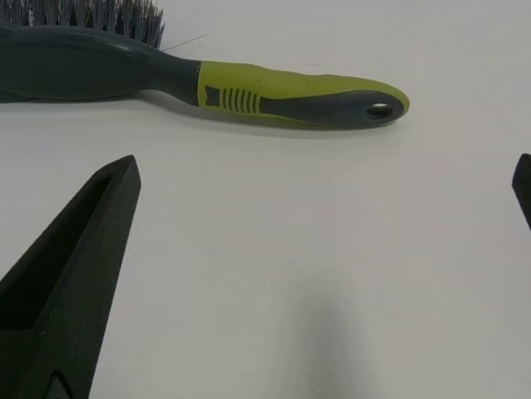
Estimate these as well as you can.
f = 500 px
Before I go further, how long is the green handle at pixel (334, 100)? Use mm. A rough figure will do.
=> 114 mm
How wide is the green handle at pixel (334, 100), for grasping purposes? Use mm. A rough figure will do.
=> 26 mm
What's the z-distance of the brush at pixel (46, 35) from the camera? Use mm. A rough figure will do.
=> 263 mm
